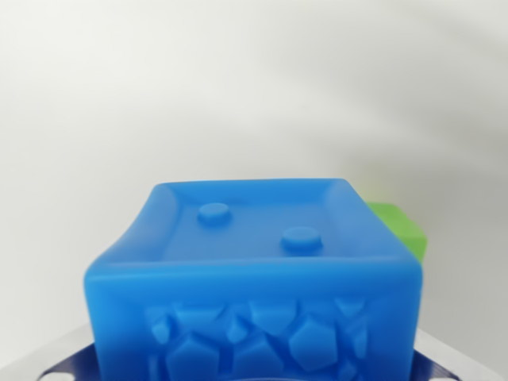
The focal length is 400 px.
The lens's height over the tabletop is 10 inches.
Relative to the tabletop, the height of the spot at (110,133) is 0 inches.
